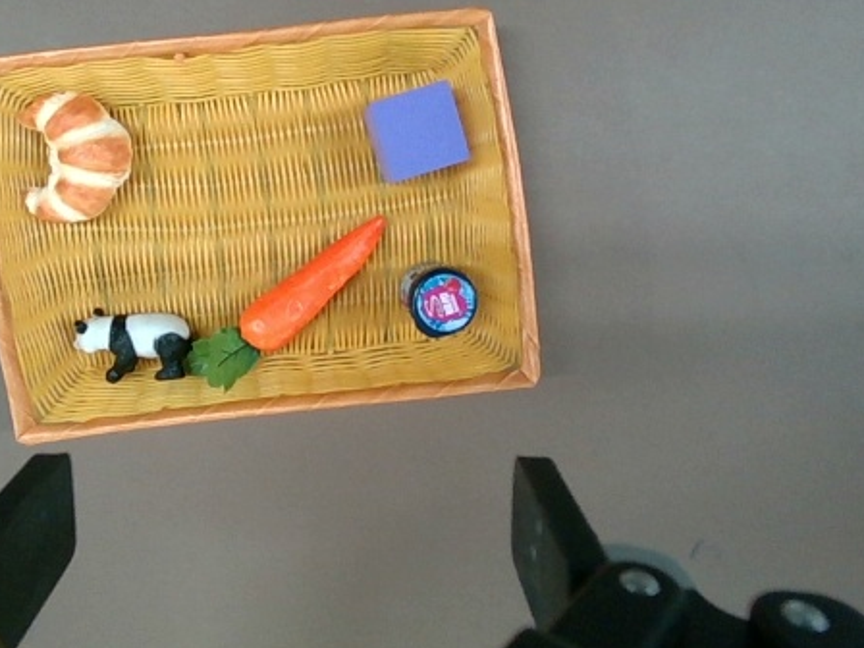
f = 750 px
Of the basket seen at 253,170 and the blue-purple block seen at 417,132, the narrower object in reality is the blue-purple block.
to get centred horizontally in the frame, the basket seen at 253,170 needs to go right.
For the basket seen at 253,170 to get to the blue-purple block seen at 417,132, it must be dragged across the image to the right.
